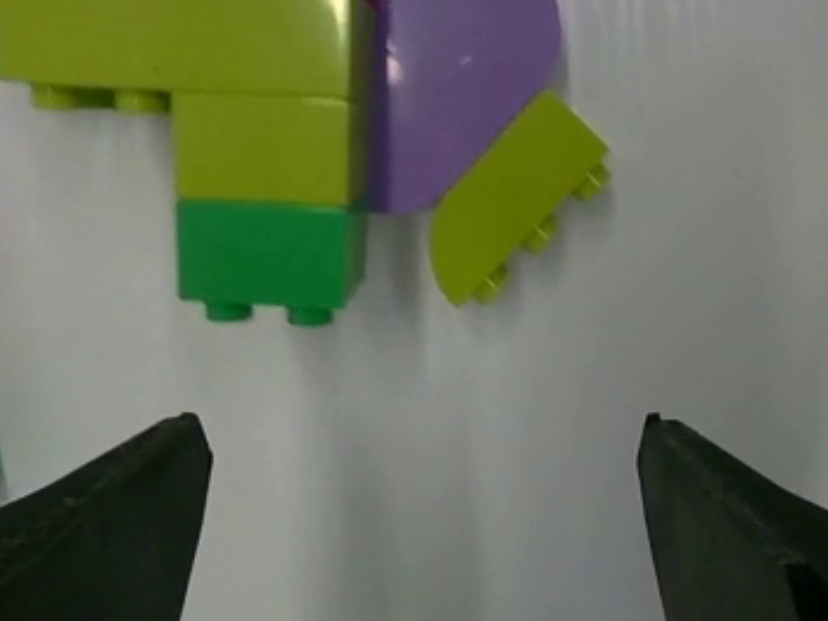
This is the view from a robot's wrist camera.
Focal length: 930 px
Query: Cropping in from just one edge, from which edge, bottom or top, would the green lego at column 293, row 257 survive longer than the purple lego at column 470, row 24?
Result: Top
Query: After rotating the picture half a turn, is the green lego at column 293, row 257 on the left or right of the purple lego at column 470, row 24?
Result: Right
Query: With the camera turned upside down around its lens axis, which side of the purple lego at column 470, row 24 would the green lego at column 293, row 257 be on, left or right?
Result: Right
